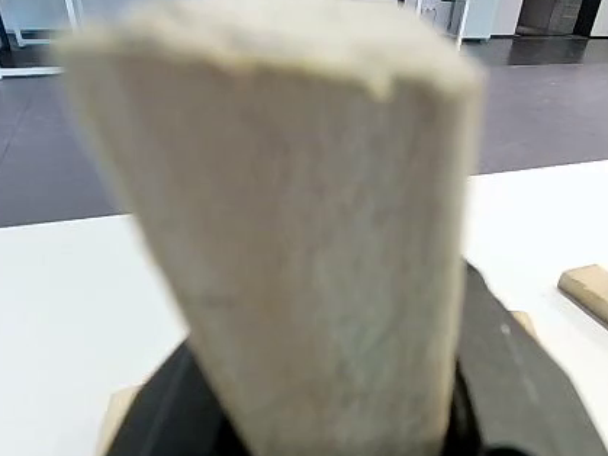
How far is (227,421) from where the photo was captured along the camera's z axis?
0.186 feet

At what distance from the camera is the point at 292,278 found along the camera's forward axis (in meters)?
0.047

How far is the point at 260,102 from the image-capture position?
40mm

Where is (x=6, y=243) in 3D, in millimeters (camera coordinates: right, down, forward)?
(-269, 14, 407)

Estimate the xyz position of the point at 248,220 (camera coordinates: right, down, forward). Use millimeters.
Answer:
(-6, -1, 44)

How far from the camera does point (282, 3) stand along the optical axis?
0.050m

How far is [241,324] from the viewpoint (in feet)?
0.165

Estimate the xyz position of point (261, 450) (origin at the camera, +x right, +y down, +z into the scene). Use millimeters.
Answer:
(-6, 30, 58)

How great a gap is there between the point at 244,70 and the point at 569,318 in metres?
0.396

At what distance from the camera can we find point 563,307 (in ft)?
1.202

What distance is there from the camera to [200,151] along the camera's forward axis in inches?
1.64

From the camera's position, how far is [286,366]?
0.173ft

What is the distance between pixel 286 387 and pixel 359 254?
2.0 centimetres

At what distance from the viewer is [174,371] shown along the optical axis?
2.47 inches

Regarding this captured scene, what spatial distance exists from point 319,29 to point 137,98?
1.9 cm

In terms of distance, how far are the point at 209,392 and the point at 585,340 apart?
365 millimetres
